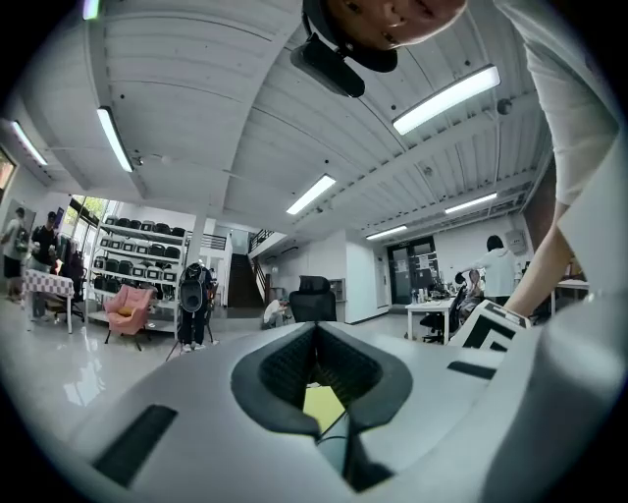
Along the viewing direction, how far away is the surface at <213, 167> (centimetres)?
Approximately 184.2 centimetres
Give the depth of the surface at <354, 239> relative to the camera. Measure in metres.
Approximately 4.280 metres
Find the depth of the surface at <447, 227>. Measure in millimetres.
Approximately 3473 millimetres
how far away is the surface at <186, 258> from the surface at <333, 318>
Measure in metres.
Approximately 3.036 metres
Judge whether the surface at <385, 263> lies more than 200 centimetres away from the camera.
Yes
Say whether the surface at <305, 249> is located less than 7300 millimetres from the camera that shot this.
Yes
